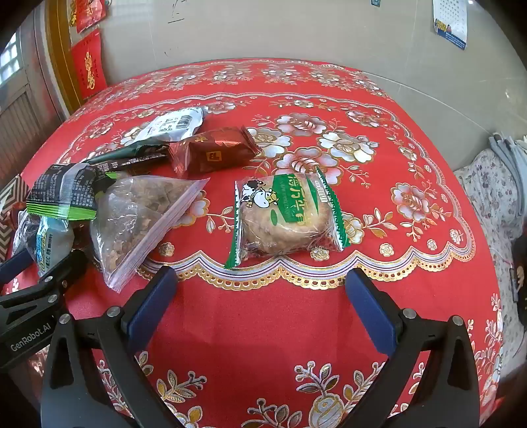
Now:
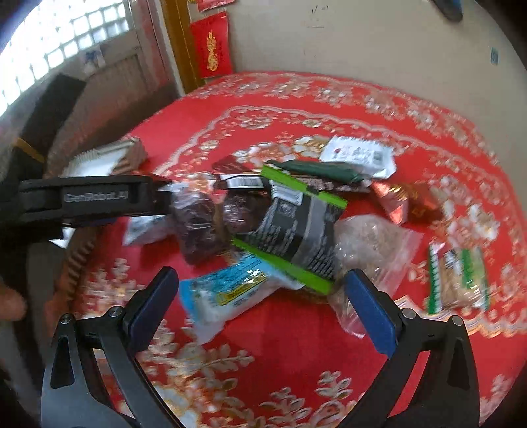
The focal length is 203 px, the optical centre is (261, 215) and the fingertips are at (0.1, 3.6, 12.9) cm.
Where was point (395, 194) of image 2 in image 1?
[182, 147]
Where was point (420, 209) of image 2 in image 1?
[214, 152]
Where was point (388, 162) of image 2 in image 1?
[194, 121]
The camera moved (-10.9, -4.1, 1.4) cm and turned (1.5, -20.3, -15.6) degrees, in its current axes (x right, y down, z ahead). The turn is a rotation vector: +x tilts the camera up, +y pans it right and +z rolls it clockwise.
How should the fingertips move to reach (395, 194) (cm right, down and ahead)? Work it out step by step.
Same point in image 1: (182, 147)
Lens distortion: too large to triangulate
Estimated depth ≈ 14.8 cm
Right of the camera ≈ 11.6 cm
Down from the camera ≈ -1.9 cm
From the fingertips = (right, down, depth) - fingertips = (11.6, -1.9, 14.8) - (0.1, 3.6, 12.9) = (11.5, -5.5, 1.9) cm
Would closing now pinch that exact spot? no
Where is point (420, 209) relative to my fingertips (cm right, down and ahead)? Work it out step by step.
Same point in image 1: (214, 152)
Lens distortion: too large to triangulate
Estimated depth ≈ 13.9 cm
Right of the camera ≈ 14.1 cm
Down from the camera ≈ -0.5 cm
From the fingertips = (right, down, depth) - fingertips = (14.1, -0.5, 13.9) - (0.1, 3.6, 12.9) = (14.0, -4.1, 1.0) cm
Would closing now pinch that exact spot? no
